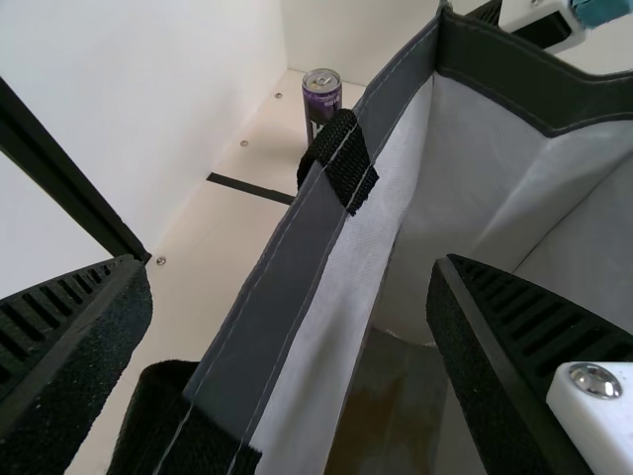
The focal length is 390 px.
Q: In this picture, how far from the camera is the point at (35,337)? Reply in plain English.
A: 8.0 cm from the camera.
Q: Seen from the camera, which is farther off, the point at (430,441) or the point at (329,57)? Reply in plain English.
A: The point at (329,57) is the farther one.
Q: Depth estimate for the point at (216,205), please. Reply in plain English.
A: Roughly 61.9 cm from the viewpoint.
